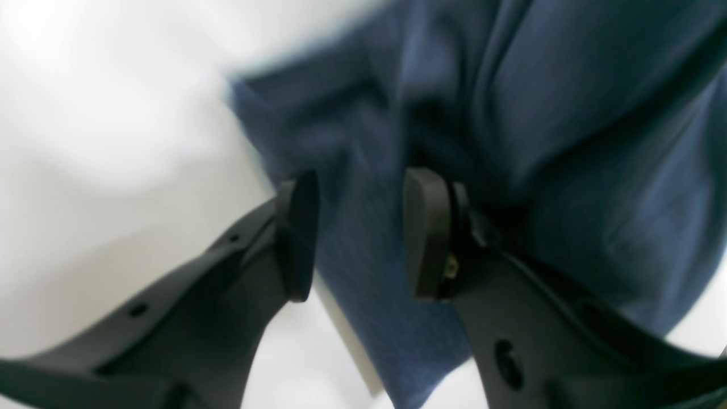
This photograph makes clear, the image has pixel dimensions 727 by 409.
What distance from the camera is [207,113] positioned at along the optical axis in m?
0.143

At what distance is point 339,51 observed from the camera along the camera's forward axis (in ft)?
0.448

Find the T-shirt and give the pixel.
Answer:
[568, 142]

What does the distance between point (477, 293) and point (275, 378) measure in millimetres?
107

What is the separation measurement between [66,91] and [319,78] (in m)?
0.107

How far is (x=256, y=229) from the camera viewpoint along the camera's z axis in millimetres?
87

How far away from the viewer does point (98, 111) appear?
0.431ft

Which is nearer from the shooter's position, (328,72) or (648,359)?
(648,359)

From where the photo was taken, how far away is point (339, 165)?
137mm

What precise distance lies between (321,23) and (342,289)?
5.34 inches

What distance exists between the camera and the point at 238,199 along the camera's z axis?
0.472 feet

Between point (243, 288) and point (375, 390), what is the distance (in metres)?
0.107

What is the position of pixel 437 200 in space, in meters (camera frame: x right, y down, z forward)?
(0.019, -0.002, 0.087)

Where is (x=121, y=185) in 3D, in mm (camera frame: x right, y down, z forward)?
(-107, -10, 132)

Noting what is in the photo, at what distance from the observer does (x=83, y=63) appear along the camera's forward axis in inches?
5.14

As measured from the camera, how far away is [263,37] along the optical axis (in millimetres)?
152

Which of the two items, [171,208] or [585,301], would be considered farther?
[171,208]

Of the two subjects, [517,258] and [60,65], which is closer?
[517,258]
